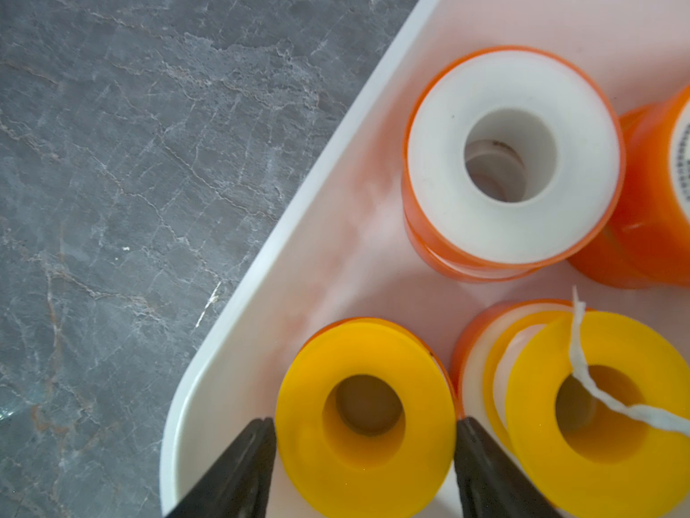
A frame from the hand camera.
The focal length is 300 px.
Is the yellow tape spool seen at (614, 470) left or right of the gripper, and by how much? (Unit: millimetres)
75 millimetres to the right
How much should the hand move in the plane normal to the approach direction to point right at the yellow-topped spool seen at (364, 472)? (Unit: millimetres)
0 millimetres to the left, 9 millimetres down
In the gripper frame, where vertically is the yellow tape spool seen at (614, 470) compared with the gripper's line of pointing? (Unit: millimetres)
4 millimetres down
